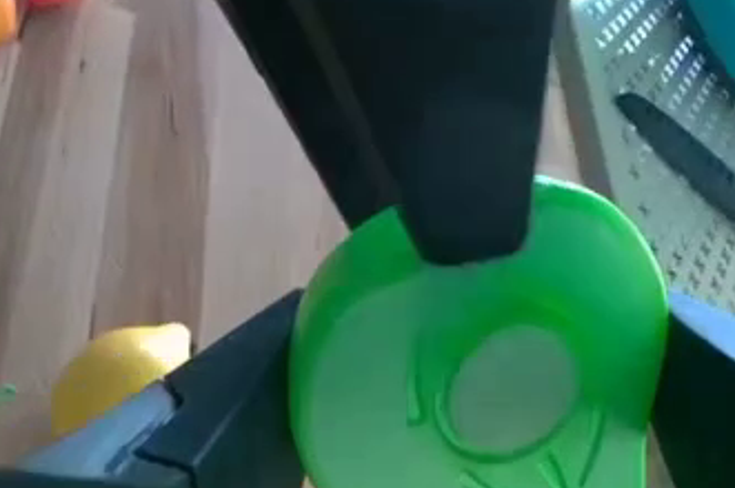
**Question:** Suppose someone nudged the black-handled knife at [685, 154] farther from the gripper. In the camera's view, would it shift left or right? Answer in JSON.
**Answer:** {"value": "right"}

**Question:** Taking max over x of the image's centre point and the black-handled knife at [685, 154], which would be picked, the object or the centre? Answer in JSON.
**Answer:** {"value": "the object"}

